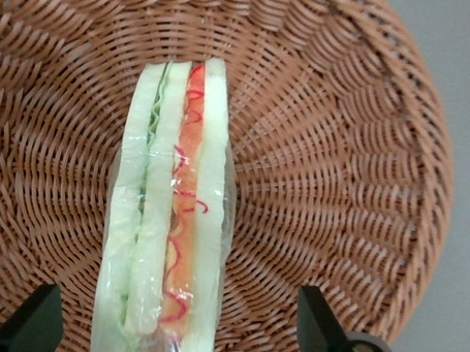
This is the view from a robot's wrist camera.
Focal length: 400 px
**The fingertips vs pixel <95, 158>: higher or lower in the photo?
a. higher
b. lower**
b

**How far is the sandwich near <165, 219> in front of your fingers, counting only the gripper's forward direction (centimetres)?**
1.0 cm.

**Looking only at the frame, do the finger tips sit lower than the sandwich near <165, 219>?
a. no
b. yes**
b

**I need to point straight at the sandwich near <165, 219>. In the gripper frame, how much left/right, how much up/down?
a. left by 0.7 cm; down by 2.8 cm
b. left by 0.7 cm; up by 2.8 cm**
b

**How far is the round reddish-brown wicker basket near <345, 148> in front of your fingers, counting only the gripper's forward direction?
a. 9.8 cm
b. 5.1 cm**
a

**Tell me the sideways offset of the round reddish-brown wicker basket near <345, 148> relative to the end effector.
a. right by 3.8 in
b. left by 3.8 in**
a

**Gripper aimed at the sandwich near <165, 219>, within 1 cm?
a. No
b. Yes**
a

